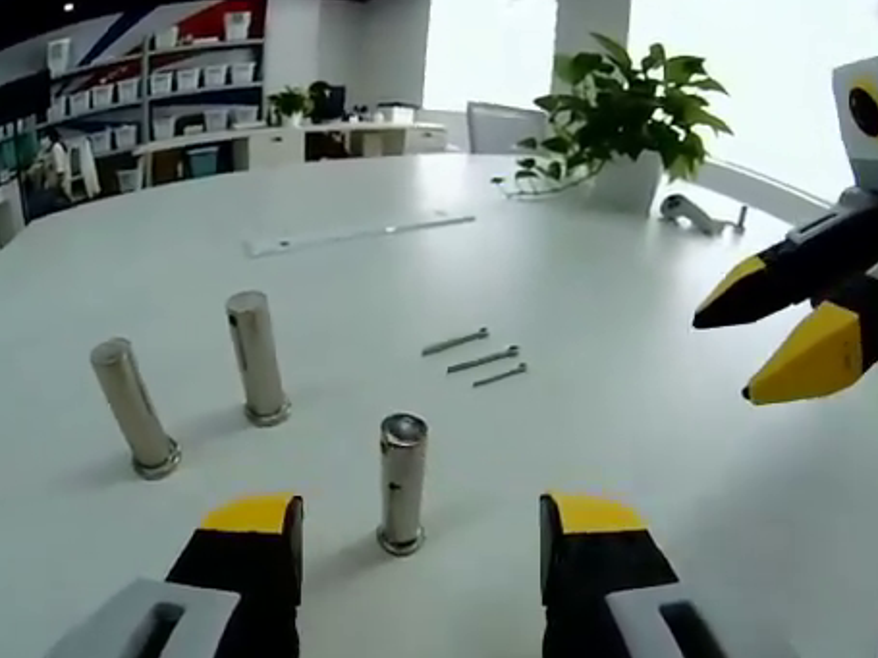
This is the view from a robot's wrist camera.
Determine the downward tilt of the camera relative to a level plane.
approx. 31°

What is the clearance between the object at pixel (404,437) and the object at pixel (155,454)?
approx. 99 mm

